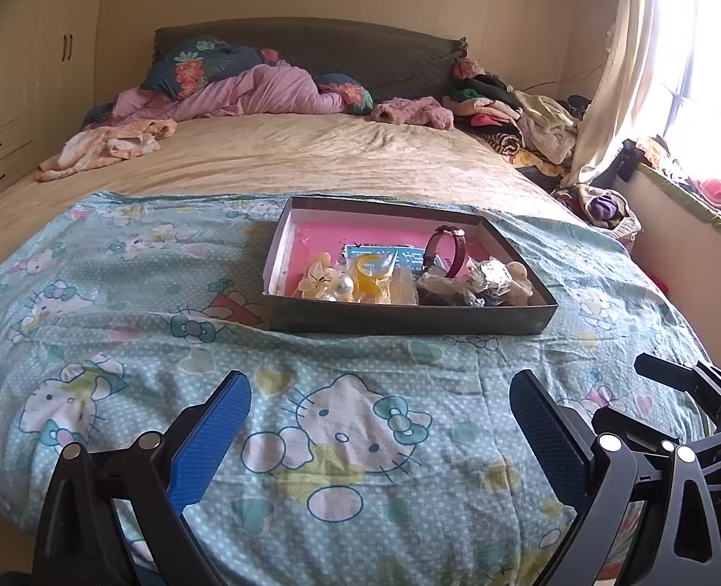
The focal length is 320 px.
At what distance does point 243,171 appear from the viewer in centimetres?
60.0

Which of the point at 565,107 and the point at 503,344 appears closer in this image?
the point at 503,344

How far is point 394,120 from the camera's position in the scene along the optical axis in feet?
4.312

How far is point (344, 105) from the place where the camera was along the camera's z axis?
139.7 centimetres

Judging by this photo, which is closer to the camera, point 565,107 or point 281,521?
point 281,521

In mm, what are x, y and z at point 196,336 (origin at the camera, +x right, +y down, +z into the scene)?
(-140, 37, 247)

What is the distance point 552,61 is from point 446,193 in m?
2.403

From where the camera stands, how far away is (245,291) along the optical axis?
0.314 meters

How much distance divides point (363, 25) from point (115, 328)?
7.405 feet

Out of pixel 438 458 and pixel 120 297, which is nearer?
pixel 438 458

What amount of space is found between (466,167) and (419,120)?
0.695 meters

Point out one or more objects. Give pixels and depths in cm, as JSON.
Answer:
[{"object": "blue cartoon-cat blanket", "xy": [120, 331], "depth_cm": 22.9}, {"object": "pink floor", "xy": [327, 238], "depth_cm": 41.6}]

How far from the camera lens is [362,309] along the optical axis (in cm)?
26.4

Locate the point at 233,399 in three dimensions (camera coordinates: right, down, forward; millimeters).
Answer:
(-43, 36, 98)

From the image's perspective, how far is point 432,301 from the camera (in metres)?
0.318

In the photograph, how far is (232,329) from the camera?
250 mm

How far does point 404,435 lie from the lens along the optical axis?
217 millimetres

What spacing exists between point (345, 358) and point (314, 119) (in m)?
1.261
